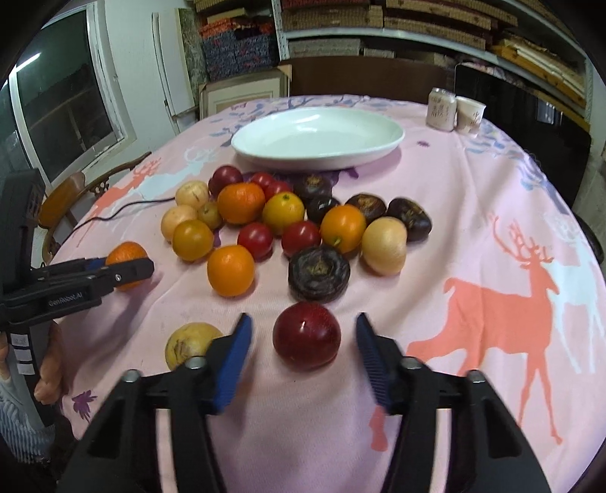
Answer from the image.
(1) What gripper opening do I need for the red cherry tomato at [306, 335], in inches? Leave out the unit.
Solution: 1.5
